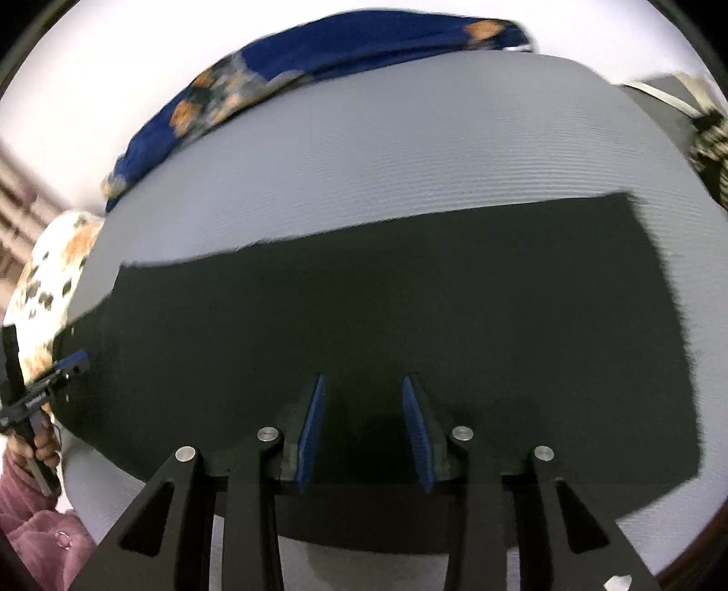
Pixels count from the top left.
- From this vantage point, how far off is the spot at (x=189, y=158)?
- It's roughly 0.39 m from the lens.
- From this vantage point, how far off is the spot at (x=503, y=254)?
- It's roughly 0.15 m from the lens.
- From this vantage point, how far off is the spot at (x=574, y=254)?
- It's roughly 0.13 m from the lens.
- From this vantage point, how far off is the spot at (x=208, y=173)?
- It's roughly 0.32 m from the lens.
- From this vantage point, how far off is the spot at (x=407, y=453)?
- It's roughly 0.12 m from the lens.
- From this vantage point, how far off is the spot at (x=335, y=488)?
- It's roughly 0.12 m from the lens.
